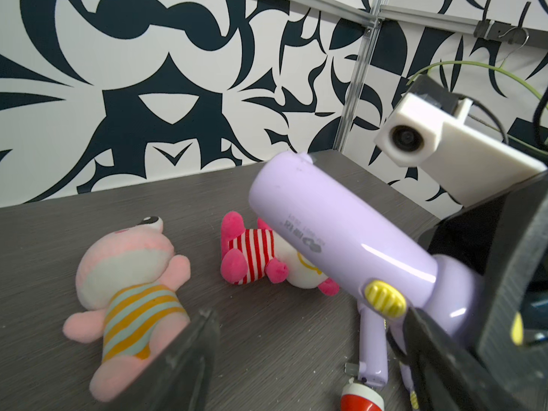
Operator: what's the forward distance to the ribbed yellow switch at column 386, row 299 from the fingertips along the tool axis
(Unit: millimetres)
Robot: 7 mm
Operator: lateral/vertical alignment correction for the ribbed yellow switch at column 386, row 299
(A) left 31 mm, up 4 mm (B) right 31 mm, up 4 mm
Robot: B
